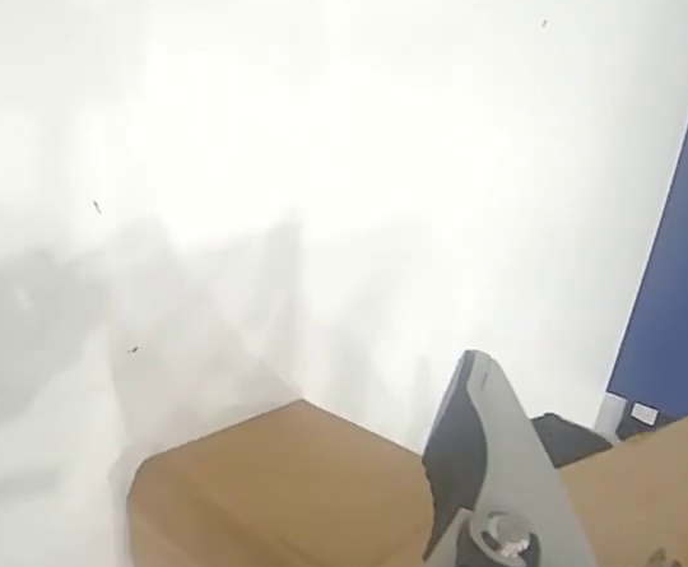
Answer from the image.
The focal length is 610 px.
Query: Camera-wise, the carton at 265,538 or the spot at 512,189, which is closer?
Result: carton at 265,538
Query: Looking at this photo, is the spot at 375,395 or the spot at 403,63 farther from where the picture was taken?
Result: spot at 375,395
Query: Work out how far the spot at 451,52 is from the camera's viewpoint. Give it in inches. Leave out the unit.
Result: 10.3
Query: How much distance separates the camera from the spot at 515,101? Give it in inches. Leave out the unit.
Result: 12.2
